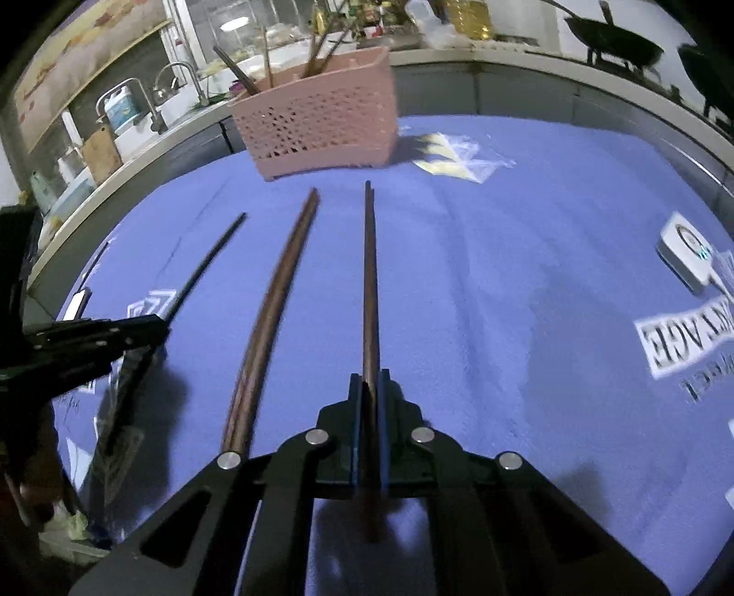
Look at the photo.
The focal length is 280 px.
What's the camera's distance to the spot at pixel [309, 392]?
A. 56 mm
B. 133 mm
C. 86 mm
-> B
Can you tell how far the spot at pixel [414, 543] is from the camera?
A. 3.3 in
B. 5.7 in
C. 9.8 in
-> A
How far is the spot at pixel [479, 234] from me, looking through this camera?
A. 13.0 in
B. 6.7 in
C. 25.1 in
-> B
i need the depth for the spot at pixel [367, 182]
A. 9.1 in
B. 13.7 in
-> A
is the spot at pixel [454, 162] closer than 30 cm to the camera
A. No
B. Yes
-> B
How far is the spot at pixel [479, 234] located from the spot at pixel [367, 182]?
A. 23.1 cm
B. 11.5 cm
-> B
